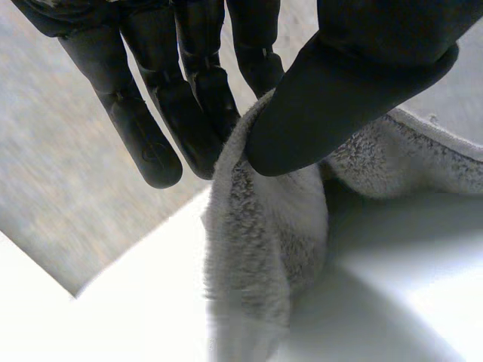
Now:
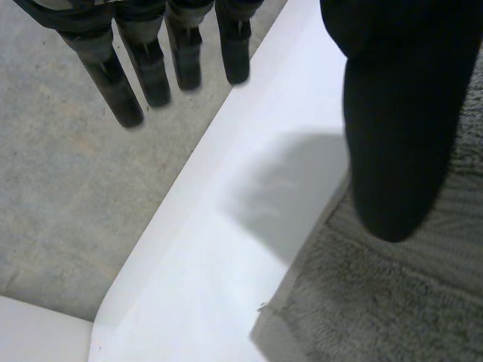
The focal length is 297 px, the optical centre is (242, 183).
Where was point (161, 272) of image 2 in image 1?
[149, 269]
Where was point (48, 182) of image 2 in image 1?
[90, 173]
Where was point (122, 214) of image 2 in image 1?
[134, 217]
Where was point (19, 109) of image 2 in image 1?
[94, 115]
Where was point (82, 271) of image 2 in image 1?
[85, 251]
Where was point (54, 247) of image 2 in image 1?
[72, 224]
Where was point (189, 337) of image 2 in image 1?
[153, 313]
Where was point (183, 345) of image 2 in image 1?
[147, 318]
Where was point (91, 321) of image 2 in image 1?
[73, 296]
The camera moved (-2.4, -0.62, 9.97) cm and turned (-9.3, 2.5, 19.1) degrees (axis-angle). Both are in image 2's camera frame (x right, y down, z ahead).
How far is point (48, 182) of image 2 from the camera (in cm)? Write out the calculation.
In image 1: (90, 173)
Lens distortion: small
Corrected for the turn = (90, 173) rotated by (9.3, -2.5, -19.1) degrees = (70, 179)
Disparity in x = 70 - 48 = 22 px
Pixels from centre = 70 - 242 = -172 px
Depth = (focal length × move right - pixels from centre × move ahead) / disparity = (297 × (-2.4) - (-172) × 9.97) / 22 = (-712.8 - (-1714.84)) / 22 = 1002.04 / 22 = 45.5 cm
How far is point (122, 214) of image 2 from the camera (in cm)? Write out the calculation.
In image 1: (134, 217)
Lens distortion: small
Corrected for the turn = (134, 217) rotated by (9.3, -2.5, -19.1) degrees = (130, 205)
Disparity in y = 205 - 214 = -9 px, too small to triangulate
Estimated depth ≈ 49.3 cm
